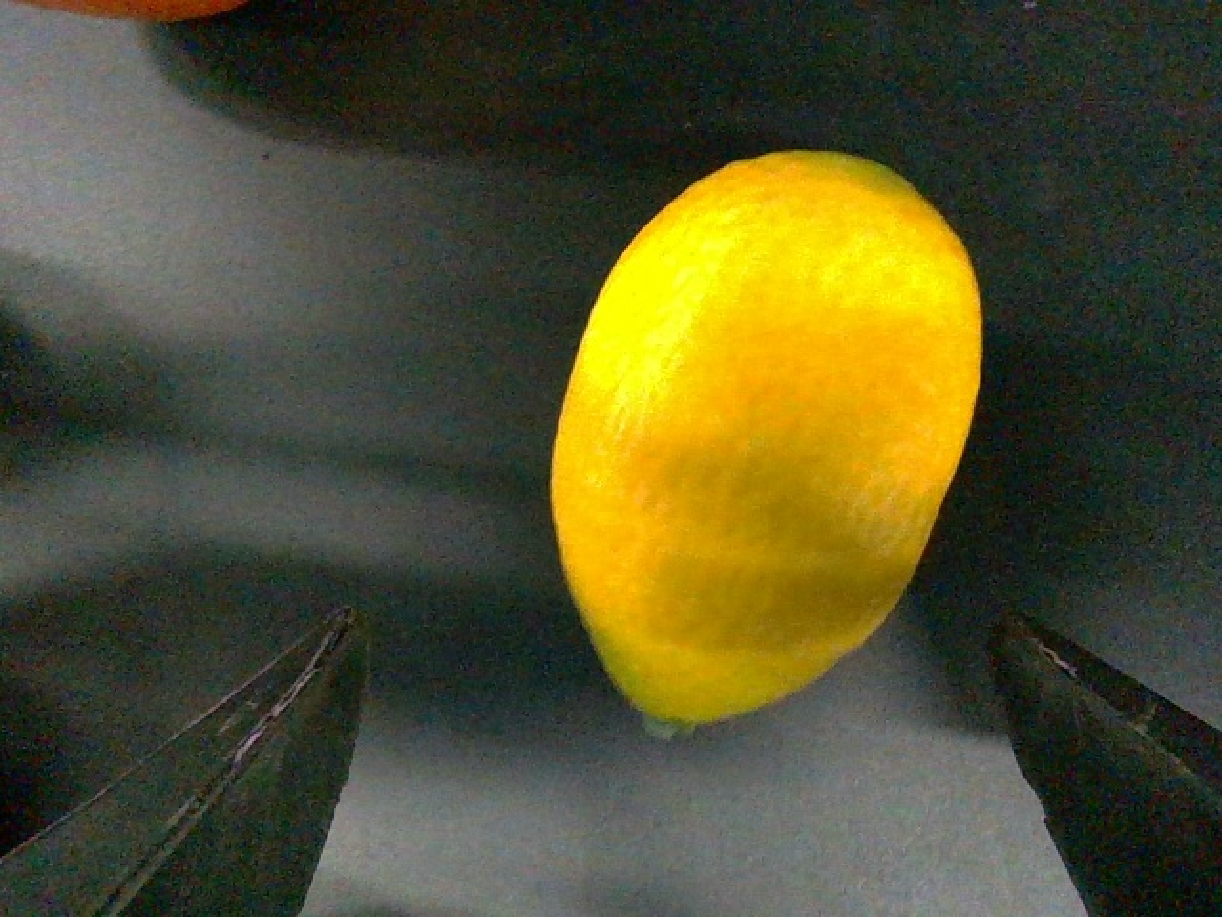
What is the length of the lemon at its widest or tallest, whichever is longer in centimetres? Round it.
=> Somewhere around 8cm.
What's the minimum gripper opening that fits around the lemon in centimetres? Round it.
=> 5cm, roughly.
